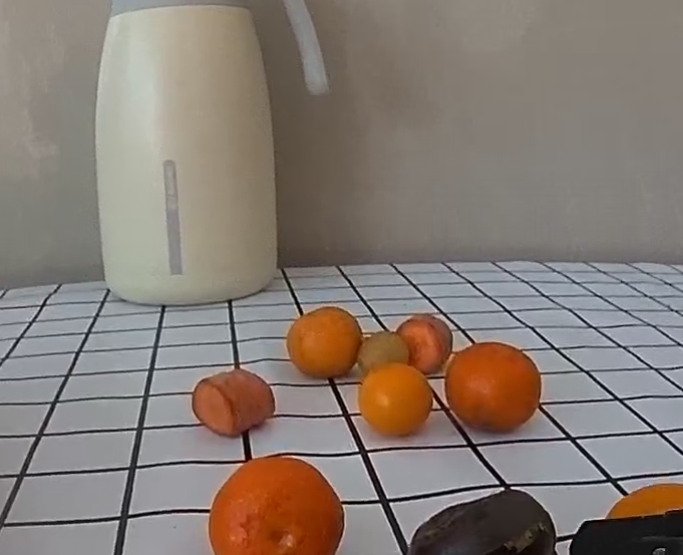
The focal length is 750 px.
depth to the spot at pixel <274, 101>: 63.4 centimetres
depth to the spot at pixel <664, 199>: 71.2 centimetres
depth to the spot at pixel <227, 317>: 49.1 centimetres
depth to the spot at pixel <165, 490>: 26.6 centimetres
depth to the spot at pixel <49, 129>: 61.1 centimetres
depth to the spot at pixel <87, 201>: 62.7 centimetres
